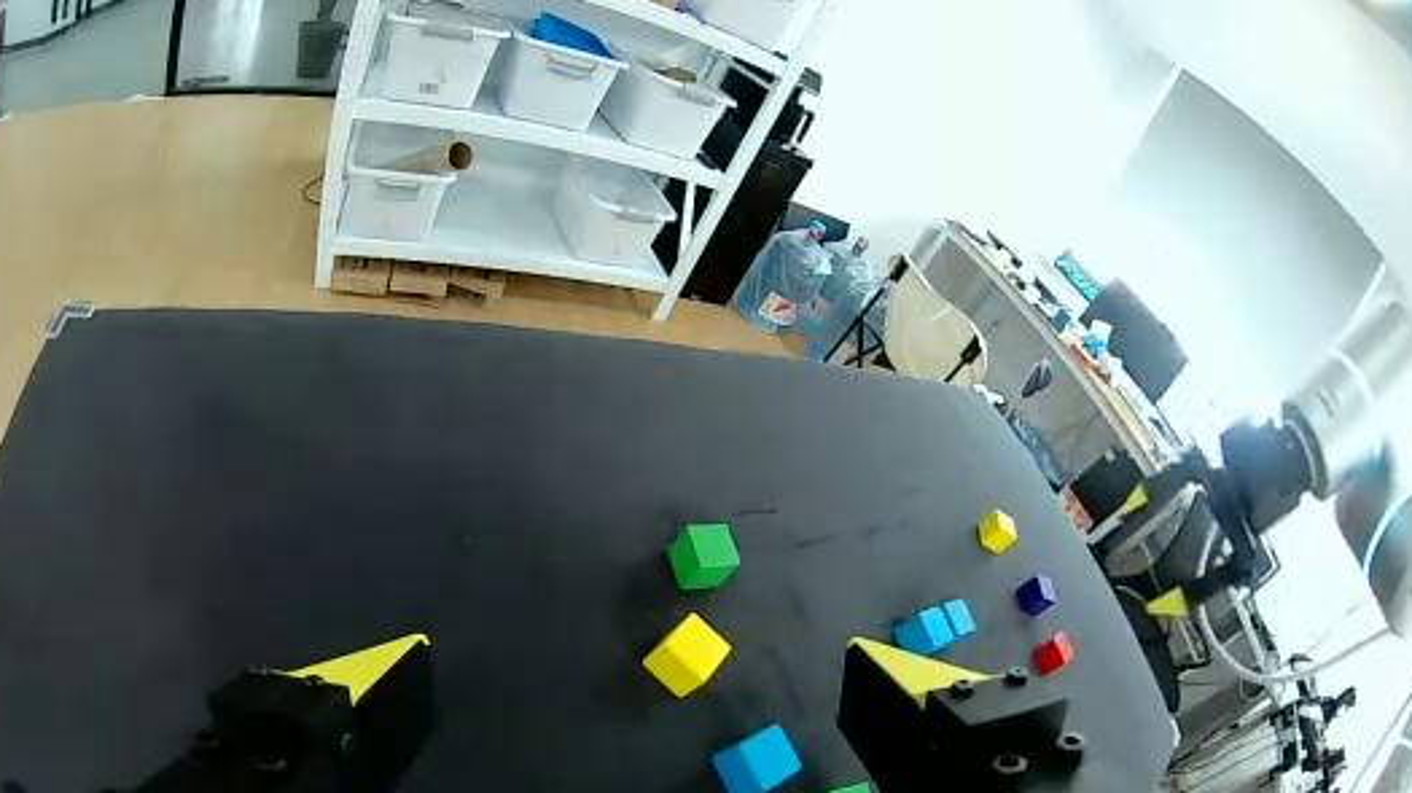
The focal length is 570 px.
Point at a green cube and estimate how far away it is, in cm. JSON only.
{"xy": [703, 555], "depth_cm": 33.0}
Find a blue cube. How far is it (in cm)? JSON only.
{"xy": [762, 762], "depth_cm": 25.1}
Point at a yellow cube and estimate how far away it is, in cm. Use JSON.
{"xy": [692, 649], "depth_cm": 28.2}
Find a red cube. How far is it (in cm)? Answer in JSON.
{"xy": [1055, 654], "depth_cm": 41.5}
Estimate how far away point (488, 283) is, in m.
1.60
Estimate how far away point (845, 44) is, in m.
1.85
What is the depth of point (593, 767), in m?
0.25
